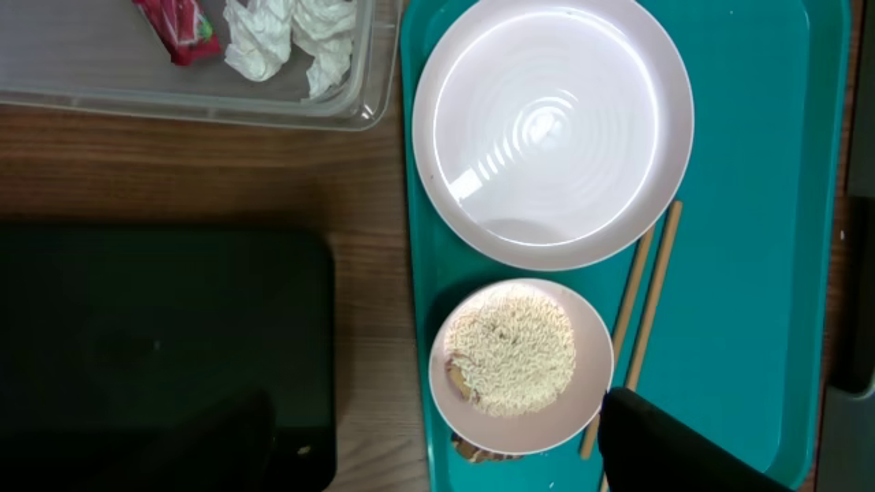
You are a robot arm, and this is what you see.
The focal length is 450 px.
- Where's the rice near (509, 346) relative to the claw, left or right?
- right
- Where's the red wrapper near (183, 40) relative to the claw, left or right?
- left
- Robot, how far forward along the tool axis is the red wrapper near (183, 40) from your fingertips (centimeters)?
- about 21.0 centimeters
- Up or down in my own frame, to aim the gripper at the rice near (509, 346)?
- down
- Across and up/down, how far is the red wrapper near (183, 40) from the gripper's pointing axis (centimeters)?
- 14.7 centimeters left / 6.8 centimeters up
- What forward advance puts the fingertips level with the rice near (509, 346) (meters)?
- about 0.179 meters
